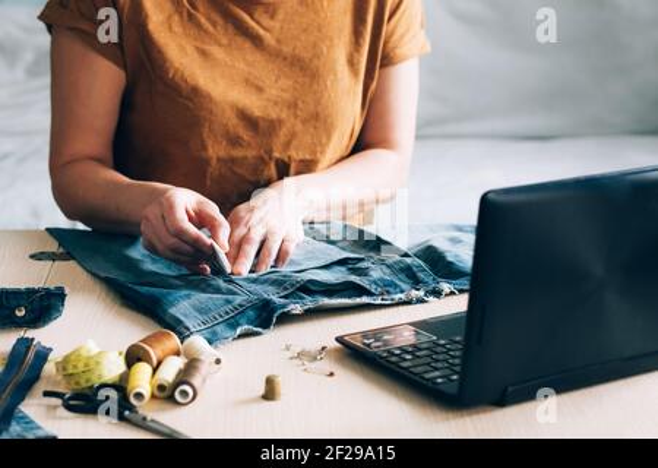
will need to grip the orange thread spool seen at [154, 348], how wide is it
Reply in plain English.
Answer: Measured across, the orange thread spool seen at [154, 348] comes to 0.03 m.
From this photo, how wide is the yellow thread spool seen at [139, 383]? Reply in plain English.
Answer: The real width of the yellow thread spool seen at [139, 383] is roughly 0.02 m.
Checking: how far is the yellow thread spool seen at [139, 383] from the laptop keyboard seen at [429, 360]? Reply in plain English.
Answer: From the yellow thread spool seen at [139, 383] to the laptop keyboard seen at [429, 360] it is 0.28 m.
